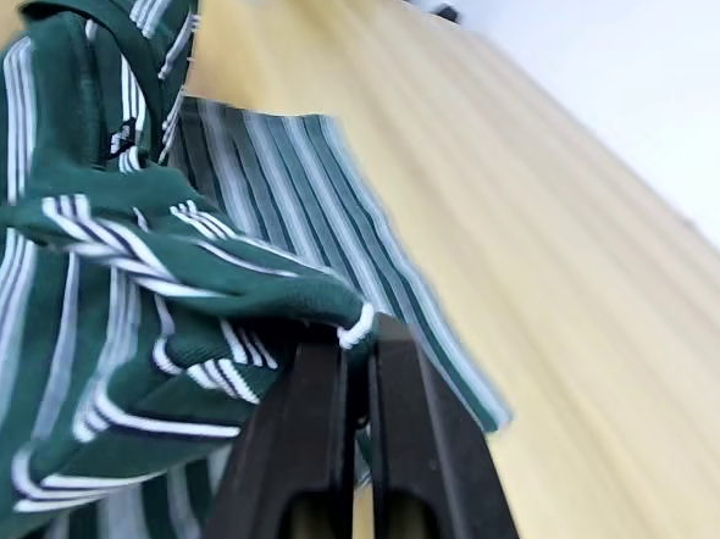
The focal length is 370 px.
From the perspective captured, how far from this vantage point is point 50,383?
0.123 meters

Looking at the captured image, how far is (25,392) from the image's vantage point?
11.9cm

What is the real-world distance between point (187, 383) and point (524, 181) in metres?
0.480

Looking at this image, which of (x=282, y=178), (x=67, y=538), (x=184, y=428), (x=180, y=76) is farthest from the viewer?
(x=282, y=178)

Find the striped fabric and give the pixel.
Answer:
(117,312)

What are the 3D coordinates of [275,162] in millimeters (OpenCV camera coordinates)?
(-66, -83, 294)

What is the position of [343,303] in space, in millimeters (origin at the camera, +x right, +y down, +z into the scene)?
(-3, 7, 76)

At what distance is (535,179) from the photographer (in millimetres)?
487

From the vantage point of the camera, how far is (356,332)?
7.4 centimetres

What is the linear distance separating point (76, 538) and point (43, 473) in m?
0.041

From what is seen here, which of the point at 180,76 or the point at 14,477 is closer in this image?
the point at 14,477

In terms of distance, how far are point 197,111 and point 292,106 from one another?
0.337 feet

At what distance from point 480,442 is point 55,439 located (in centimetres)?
11.0

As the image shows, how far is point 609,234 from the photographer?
46.4cm

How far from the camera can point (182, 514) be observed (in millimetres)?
126

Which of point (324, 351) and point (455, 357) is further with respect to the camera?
point (455, 357)

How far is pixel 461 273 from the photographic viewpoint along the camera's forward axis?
29.6 centimetres

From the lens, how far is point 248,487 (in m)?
0.053
